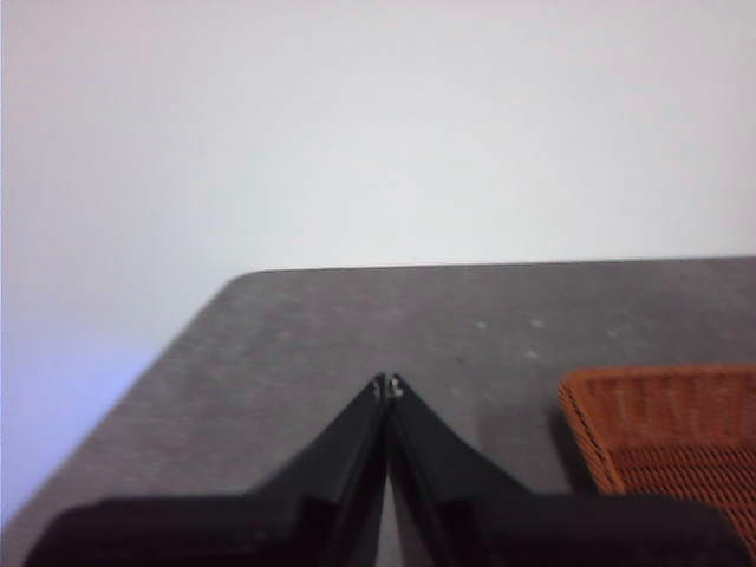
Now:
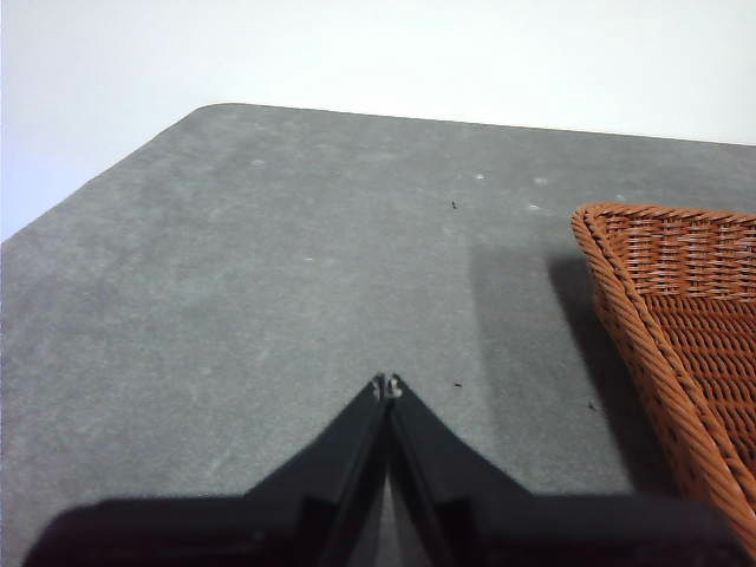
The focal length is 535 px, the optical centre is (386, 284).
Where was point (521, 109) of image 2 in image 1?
[514, 248]
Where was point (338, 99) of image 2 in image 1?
[350, 258]
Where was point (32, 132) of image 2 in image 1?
[85, 314]
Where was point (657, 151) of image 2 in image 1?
[644, 276]
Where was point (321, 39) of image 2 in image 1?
[331, 212]
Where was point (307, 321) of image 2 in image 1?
hidden
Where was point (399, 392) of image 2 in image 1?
on the gripper
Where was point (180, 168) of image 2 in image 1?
[217, 350]
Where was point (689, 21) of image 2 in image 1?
[652, 161]
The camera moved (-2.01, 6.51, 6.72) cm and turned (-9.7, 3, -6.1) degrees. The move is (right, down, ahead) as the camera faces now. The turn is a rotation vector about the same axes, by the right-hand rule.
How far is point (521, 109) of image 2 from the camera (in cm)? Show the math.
Same point in image 1: (514, 248)
Lens distortion: small
Corrected for the turn = (514, 248) rotated by (9.7, -3, 6.1) degrees = (495, 169)
Shift in y = 169 - 109 = 60 px
Pixels from centre = 169 - 284 = -115 px
Depth = (focal length × move down - pixels from centre × move ahead) / shift = (535 × 6.51 - (-115) × 6.72) / 60 = (3482.85 - (-772.8)) / 60 = 4255.65 / 60 = 70.9 cm
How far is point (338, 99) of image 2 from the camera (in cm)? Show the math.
Same point in image 1: (350, 258)
Lens distortion: small
Corrected for the turn = (350, 258) rotated by (9.7, -3, 6.1) degrees = (329, 160)
Shift in y = 160 - 99 = 61 px
Pixels from centre = 160 - 284 = -124 px
Depth = (focal length × move down - pixels from centre × move ahead) / shift = (535 × 6.51 - (-124) × 6.72) / 61 = (3482.85 - (-833.28)) / 61 = 4316.13 / 61 = 70.8 cm
